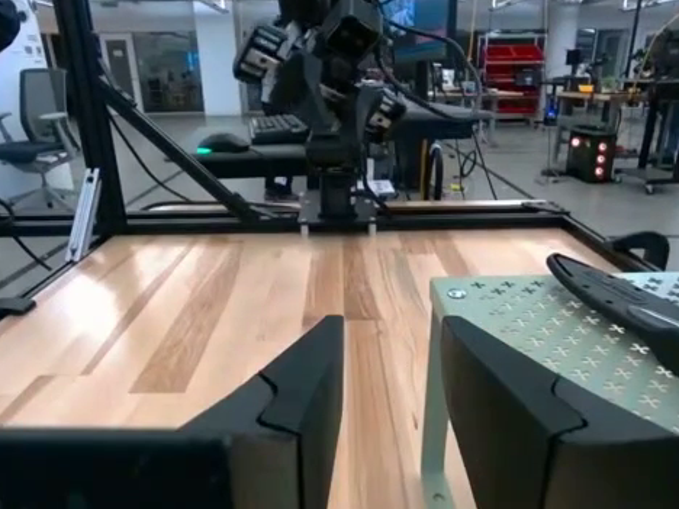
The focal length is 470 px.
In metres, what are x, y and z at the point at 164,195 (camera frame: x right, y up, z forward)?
(-0.328, 0.111, 0.893)

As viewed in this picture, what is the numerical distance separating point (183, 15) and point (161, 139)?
167.93 inches

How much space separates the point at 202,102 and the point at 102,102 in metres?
4.20

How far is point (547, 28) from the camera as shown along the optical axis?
14.682ft

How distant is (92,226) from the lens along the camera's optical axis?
2.274 feet

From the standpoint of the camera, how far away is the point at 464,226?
2.514 feet

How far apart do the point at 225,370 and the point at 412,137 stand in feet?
2.67

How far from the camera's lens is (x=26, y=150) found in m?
3.52

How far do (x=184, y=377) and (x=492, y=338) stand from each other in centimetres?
35.9

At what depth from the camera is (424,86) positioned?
107.8 centimetres

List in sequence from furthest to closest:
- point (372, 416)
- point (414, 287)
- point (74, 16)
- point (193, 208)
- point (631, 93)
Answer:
point (631, 93)
point (193, 208)
point (74, 16)
point (414, 287)
point (372, 416)

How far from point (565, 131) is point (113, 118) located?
460.4 centimetres

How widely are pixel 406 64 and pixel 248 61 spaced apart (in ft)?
2.32

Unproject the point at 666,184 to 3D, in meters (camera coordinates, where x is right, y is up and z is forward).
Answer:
(2.927, 0.622, 4.135)

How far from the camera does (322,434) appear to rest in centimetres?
7.6

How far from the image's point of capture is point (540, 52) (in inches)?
181.12

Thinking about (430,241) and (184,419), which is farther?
(430,241)

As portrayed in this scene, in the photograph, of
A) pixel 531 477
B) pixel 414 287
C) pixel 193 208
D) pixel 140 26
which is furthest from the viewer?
pixel 140 26

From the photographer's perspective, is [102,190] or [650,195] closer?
[102,190]

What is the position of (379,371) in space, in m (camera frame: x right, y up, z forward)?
(0.034, -0.100, 0.403)

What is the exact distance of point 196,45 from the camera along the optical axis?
14.405ft

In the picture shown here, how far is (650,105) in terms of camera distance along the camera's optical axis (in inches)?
154.12

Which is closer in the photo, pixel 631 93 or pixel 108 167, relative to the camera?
pixel 108 167
